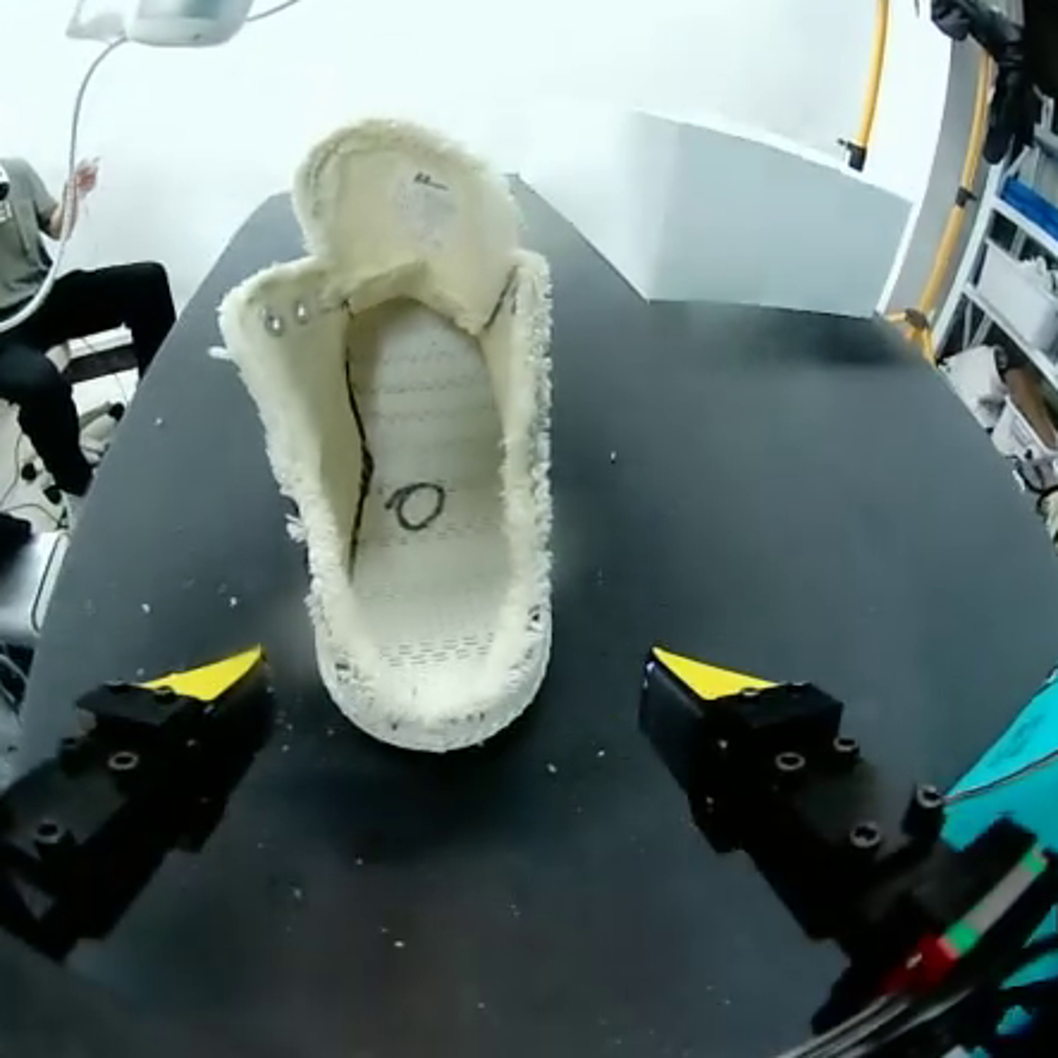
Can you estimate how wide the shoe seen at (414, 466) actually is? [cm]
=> Looks like 8.3 cm.
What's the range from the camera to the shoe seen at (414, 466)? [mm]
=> Roughly 214 mm.
